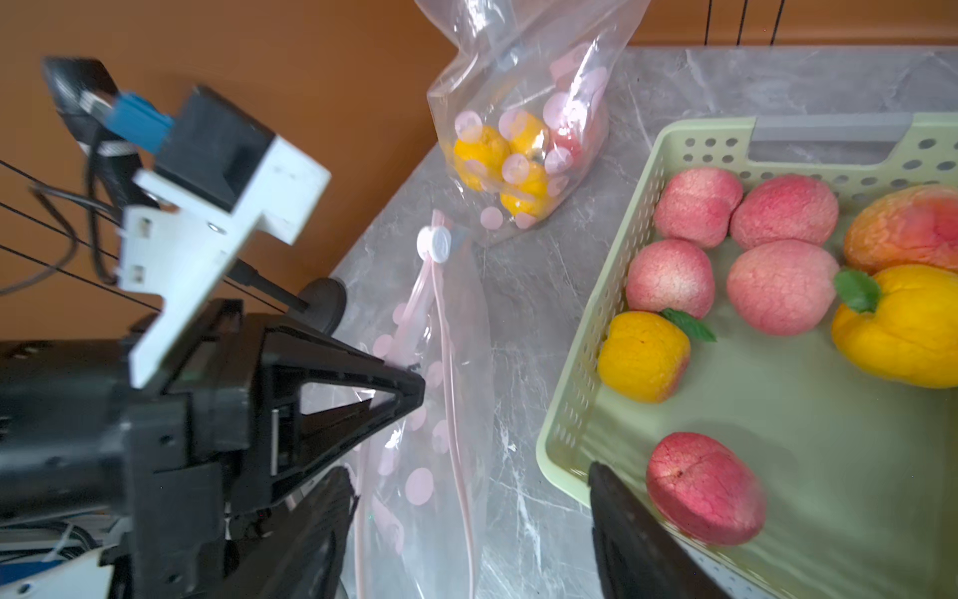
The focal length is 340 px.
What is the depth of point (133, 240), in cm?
11.8
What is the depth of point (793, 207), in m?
0.241
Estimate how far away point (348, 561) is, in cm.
32.1
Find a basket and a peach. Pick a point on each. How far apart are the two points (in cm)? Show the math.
Basket: at (571, 415), depth ≈ 25.2 cm
Peach: at (705, 488), depth ≈ 19.6 cm
Offset in the image plane ≈ 6.5 cm
Depth offset = 25.2 − 19.6 = 5.6 cm
Total distance = √(offset in the image plane² + depth offset²) = √(6.5² + 5.6²) = 8.6 cm
